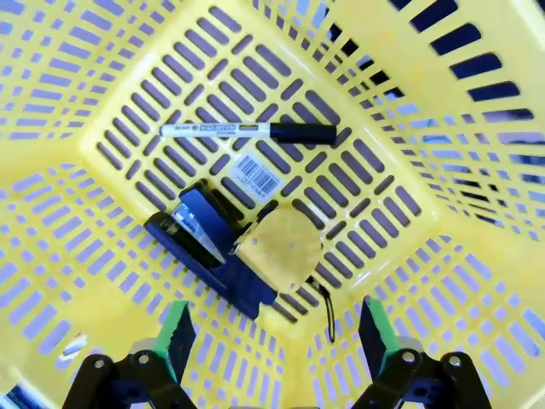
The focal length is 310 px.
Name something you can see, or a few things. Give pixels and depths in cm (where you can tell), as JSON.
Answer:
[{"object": "yellow tape measure", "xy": [279, 249]}, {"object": "basket floor", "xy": [294, 106], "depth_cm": 23.2}, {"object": "black stapler", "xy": [197, 243], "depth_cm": 22.9}]

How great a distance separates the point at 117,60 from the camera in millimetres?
194

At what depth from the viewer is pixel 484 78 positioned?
0.086 meters

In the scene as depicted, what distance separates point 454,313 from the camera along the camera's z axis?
17.4 cm

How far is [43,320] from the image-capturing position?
0.417ft

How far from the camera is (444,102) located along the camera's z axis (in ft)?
0.399

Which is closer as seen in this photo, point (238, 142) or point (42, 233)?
point (42, 233)

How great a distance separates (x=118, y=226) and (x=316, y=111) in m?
0.181

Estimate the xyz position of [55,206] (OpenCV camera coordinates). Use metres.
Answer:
(-0.157, -0.004, 0.184)

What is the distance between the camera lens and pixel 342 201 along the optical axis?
0.252 metres

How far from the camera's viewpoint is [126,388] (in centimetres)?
7.9

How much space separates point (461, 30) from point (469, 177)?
0.104 m

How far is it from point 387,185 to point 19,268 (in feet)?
0.902

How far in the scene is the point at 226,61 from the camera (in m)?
0.223

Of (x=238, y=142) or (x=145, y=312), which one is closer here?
(x=145, y=312)

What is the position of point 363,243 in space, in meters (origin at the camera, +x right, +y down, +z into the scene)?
(0.079, 0.027, 0.261)

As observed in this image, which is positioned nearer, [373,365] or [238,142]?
[373,365]

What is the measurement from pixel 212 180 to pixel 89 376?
0.188 meters
